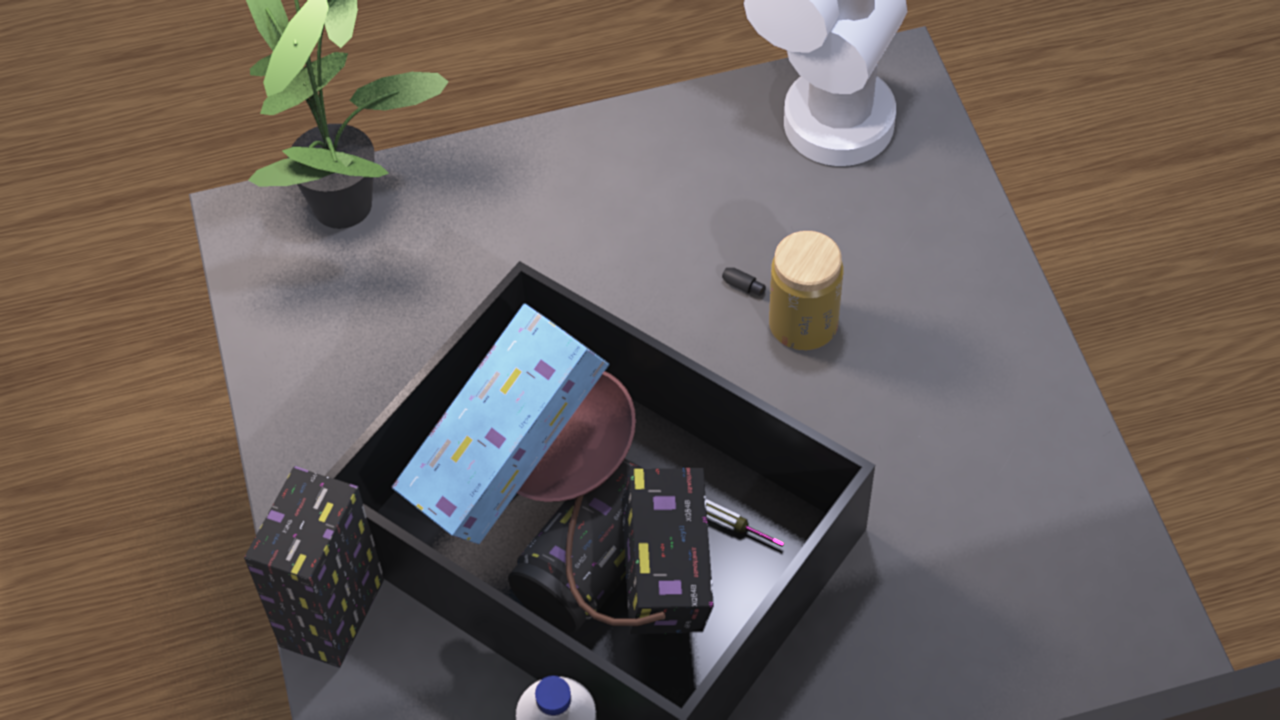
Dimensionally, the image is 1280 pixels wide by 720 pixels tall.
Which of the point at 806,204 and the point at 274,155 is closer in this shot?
the point at 806,204

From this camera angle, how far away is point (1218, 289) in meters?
2.841

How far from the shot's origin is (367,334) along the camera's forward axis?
2066 mm

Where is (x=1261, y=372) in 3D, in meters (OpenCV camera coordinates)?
(0.839, 0.017, 2.764)

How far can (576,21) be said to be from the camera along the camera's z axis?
3147 mm

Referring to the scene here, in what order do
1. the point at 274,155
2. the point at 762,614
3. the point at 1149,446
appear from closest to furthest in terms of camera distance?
the point at 762,614 < the point at 1149,446 < the point at 274,155

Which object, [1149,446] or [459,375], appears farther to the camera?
[1149,446]

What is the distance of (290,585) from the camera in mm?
1743

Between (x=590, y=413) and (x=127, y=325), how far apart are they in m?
1.172

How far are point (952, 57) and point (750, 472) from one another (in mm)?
1310

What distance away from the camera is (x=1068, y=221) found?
2912mm

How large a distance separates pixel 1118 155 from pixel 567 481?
1.406m

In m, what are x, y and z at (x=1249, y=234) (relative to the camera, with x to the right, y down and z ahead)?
(0.861, -0.177, 2.892)

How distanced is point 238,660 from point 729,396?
3.159ft

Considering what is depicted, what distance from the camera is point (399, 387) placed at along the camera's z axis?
2.030 m

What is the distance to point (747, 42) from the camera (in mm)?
3115

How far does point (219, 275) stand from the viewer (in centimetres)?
211.2
